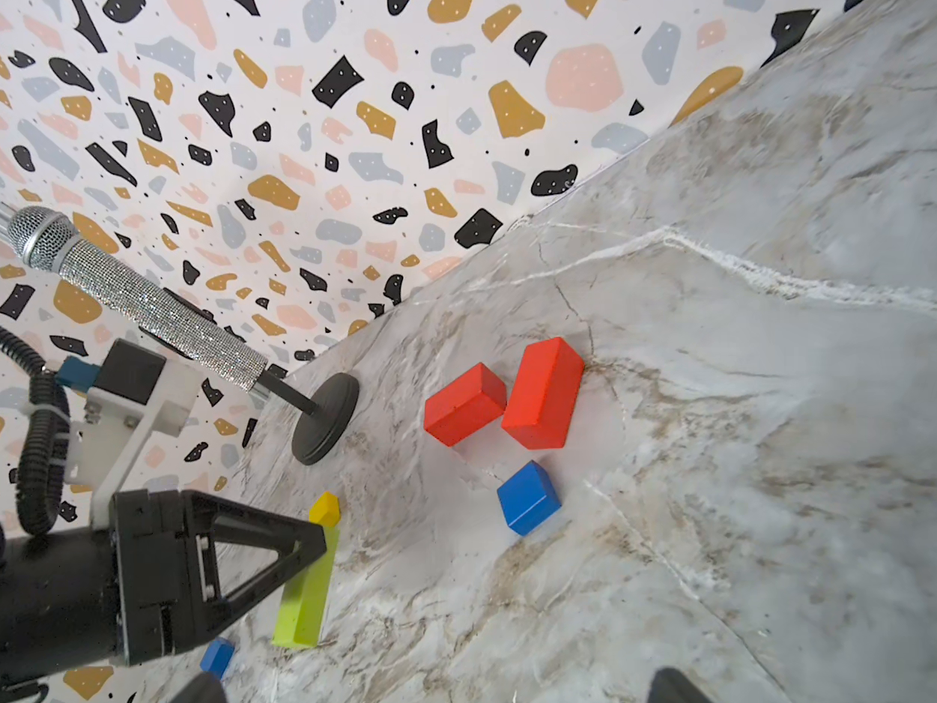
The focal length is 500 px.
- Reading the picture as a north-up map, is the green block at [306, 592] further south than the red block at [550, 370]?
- Yes
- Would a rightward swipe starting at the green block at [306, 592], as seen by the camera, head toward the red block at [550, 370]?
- Yes
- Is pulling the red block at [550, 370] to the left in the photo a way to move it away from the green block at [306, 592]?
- No
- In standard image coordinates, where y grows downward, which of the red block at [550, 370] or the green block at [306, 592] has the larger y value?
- The green block
